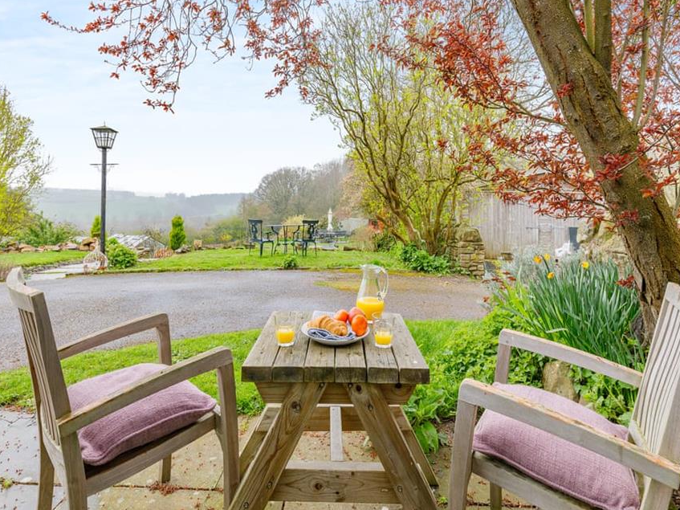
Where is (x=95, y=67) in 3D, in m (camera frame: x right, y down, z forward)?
(-3.45, -2.66, 5.72)

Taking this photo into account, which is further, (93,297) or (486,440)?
(93,297)

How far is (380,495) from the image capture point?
1.38 meters

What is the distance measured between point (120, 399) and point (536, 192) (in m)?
1.82

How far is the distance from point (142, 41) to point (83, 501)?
2.42 m

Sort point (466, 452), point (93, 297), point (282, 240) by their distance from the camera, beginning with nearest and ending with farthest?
point (466, 452)
point (93, 297)
point (282, 240)

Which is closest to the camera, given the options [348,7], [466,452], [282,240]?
[466,452]

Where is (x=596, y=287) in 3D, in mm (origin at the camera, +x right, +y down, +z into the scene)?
(1395, 178, 2124)

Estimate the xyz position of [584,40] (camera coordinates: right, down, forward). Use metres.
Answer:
(0.98, -0.86, 1.53)

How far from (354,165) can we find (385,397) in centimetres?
734

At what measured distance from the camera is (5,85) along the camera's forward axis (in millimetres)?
7883

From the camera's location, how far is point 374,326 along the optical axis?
4.73ft

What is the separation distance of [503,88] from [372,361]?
146 centimetres

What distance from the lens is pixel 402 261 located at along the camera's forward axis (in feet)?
25.7

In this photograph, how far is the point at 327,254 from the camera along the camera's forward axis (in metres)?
9.34

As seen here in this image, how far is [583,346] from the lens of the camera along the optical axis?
1.95 metres

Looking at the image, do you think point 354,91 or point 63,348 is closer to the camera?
point 63,348

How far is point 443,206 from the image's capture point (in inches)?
294

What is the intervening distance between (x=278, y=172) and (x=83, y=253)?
5.71 meters

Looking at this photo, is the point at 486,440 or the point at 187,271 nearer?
the point at 486,440

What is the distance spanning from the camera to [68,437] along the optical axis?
43.9 inches

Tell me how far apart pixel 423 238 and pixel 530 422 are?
689 cm

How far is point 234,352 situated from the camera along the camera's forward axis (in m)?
3.10
